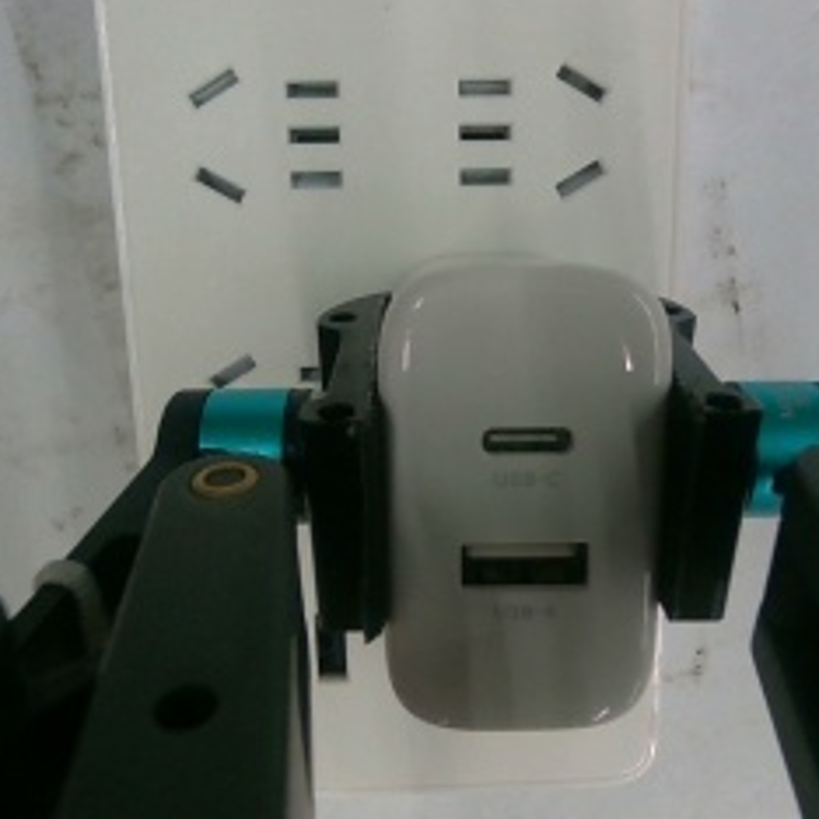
Suppose the white USB charger at x=523, y=488 leans over sideways onto the power strip at x=393, y=138. Which side of the white USB charger at x=523, y=488 should be propped, right or left, camera's view?
[a] left
[b] right
[a]
In image terms, which way, right or left, should the gripper shift to go from the white USB charger at x=523, y=488 over to the power strip at x=393, y=138?
[a] right
[b] left
[b]
Reading the photo as a north-up map, which of the white USB charger at x=523, y=488 or the power strip at x=393, y=138 would you reach first when walking in from its southern edge?
[a] the power strip
[b] the white USB charger
[b]
With y measured upward from the image's bottom edge, which of the white USB charger at x=523, y=488 or the power strip at x=393, y=138 comes first when sorting by y descending?
[a] the power strip
[b] the white USB charger
[a]
